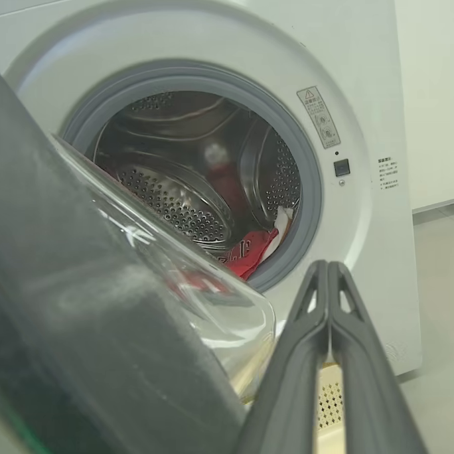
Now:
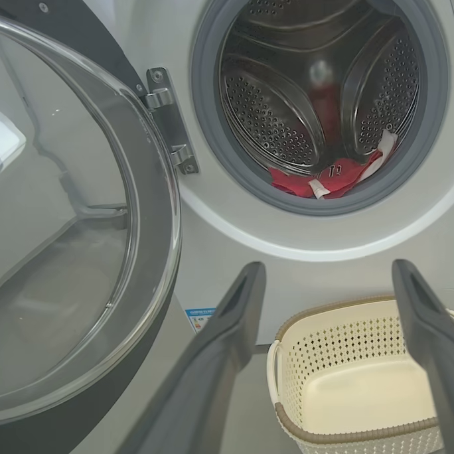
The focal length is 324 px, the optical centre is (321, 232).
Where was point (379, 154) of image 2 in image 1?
[277, 232]
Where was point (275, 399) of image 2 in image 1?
out of view
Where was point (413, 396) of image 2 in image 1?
out of view
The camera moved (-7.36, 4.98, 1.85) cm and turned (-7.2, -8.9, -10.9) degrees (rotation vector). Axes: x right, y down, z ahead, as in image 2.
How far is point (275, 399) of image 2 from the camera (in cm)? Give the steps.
In image 1: out of view, so can't triangulate
Depth by eye: about 38.0 cm
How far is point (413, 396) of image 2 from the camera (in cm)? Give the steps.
In image 1: out of view, so can't triangulate
Depth by eye: about 52.0 cm
